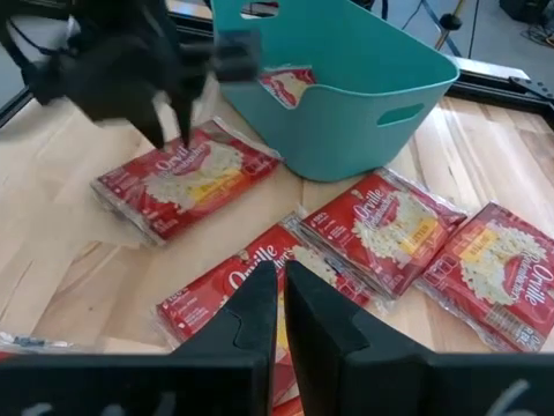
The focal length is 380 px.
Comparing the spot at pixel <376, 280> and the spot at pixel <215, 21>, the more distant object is the spot at pixel <215, 21>.
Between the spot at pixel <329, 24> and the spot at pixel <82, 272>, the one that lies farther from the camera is the spot at pixel <329, 24>.
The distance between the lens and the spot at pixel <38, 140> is 37.7 centimetres.
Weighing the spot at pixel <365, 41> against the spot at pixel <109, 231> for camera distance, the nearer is the spot at pixel <109, 231>.
